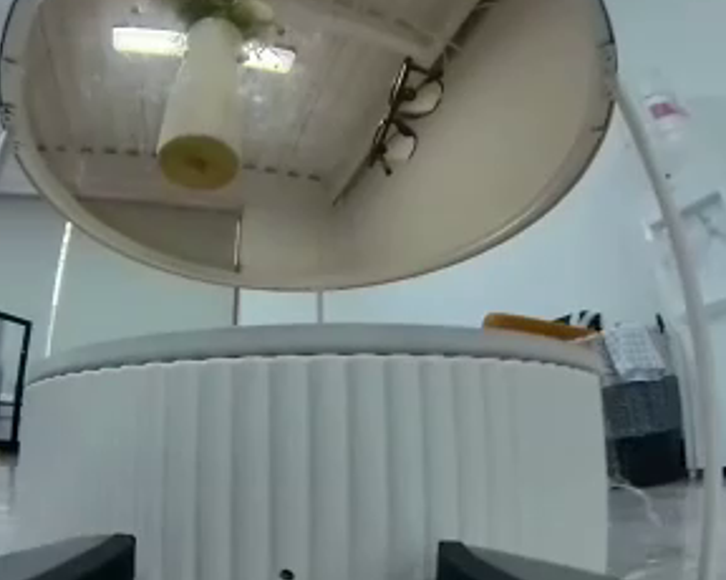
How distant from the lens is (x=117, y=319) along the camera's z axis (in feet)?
10.024

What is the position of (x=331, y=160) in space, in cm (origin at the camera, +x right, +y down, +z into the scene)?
(-3.2, -14.5, 42.5)

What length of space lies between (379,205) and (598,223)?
1532 mm

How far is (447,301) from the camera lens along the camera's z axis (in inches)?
98.53

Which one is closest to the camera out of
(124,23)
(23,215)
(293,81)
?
(124,23)

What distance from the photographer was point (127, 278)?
322.4cm

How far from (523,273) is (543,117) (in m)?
1.762

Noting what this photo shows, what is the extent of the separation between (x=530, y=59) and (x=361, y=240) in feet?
1.086

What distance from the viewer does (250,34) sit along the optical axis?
0.268 m

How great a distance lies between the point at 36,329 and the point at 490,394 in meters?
3.939

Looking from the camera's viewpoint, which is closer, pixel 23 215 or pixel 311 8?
pixel 311 8

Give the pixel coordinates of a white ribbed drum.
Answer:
[283, 480]

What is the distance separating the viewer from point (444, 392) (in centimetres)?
13.3

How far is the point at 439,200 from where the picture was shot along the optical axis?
495 millimetres

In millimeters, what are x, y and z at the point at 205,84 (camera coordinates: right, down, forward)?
(-128, -185, 302)

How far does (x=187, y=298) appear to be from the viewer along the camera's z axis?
3432mm

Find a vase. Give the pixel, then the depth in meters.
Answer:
(200, 112), 0.328 meters

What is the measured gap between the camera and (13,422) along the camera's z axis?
195.7cm

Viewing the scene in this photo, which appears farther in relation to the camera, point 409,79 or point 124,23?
point 409,79
